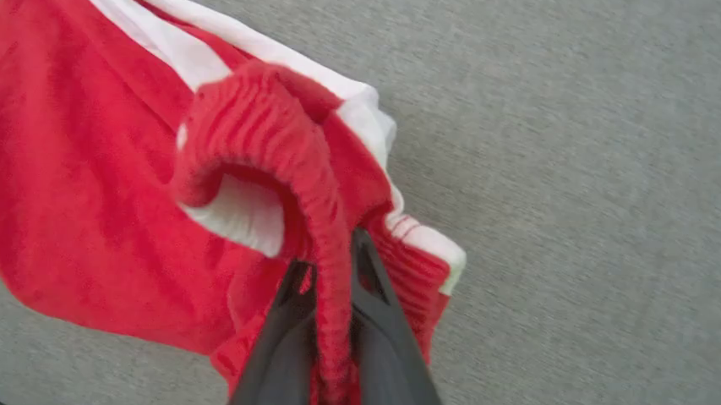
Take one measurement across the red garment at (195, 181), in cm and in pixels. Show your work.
True span ~ 15.3 cm
Endpoints: (111, 332), (274, 41)
Span in pixels = sqrt((274 - 111)**2 + (332 - 41)**2) = 334 px
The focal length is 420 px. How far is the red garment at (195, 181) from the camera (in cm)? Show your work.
Distance = focal length * true span / span in pixels = 420 * 15.3 / 334 = 19.2 cm
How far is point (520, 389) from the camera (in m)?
0.193
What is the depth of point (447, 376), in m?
0.195
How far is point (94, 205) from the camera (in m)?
0.185
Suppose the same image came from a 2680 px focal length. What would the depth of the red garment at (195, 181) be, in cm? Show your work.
Distance = focal length * true span / span in pixels = 2680 * 15.3 / 334 = 122.8 cm
